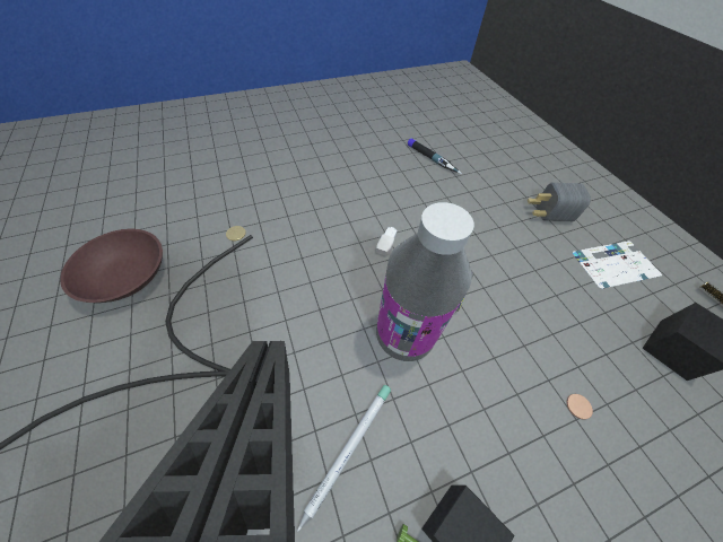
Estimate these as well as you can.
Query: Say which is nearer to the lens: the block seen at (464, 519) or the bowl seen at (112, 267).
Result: block
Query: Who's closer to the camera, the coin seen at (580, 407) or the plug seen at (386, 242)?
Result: coin
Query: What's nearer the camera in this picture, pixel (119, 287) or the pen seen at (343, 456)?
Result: pen seen at (343, 456)
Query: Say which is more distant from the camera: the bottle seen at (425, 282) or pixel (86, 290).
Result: pixel (86, 290)
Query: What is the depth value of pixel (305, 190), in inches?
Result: 16.6
